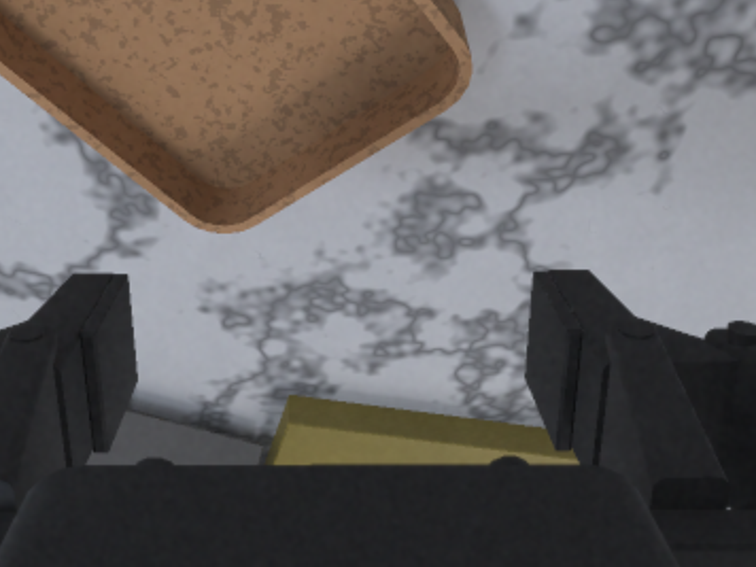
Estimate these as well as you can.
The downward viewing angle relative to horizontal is 42 deg.
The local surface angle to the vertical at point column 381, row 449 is 90 deg.
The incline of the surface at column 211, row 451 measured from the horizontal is 52 deg.
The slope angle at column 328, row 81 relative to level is 0 deg.
